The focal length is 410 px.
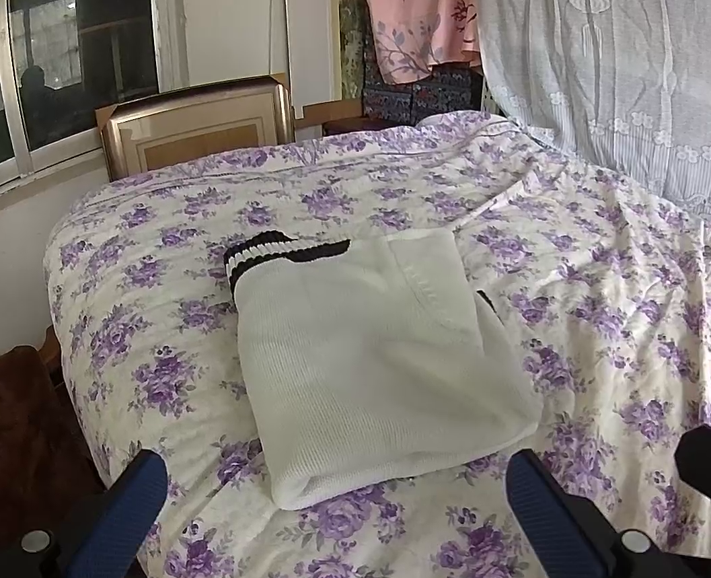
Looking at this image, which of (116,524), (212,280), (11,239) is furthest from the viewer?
(11,239)

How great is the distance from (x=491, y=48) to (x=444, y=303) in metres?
0.931

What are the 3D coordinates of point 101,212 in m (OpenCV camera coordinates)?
(-0.364, -0.122, 0.514)

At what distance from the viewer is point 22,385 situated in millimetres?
391

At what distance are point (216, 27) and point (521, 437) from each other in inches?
56.66

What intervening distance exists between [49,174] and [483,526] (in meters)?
1.479

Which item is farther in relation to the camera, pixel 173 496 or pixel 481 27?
pixel 481 27

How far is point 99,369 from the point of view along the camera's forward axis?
0.980 feet

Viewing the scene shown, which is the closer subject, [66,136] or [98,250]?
[98,250]

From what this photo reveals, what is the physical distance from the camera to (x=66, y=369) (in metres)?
0.360

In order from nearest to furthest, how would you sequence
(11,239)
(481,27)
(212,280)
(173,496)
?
(173,496) → (212,280) → (481,27) → (11,239)

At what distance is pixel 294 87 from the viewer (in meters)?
1.373

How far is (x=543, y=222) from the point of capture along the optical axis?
20.62 inches

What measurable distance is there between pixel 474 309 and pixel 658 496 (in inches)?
7.21

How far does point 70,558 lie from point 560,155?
0.957 m

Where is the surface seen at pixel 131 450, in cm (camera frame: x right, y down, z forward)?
(-15.3, 10.7, 23.6)

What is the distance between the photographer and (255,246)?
361mm

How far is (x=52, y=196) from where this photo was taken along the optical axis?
1.089 metres

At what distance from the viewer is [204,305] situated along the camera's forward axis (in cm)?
34.3

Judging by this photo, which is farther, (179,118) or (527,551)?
(179,118)

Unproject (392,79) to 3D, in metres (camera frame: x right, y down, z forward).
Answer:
(0.135, -0.740, 1.322)

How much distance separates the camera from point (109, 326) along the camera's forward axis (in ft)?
1.085

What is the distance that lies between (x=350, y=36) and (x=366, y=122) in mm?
362
